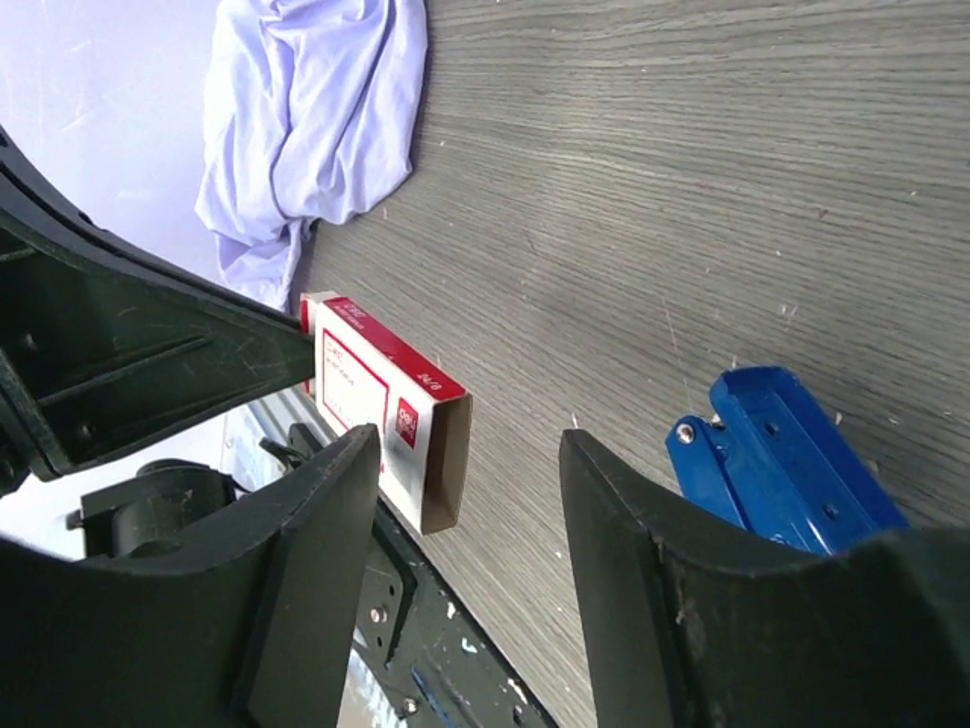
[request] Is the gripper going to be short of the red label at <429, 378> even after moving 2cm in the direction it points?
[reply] No
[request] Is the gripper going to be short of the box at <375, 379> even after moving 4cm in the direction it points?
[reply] No
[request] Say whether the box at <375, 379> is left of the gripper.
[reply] Yes
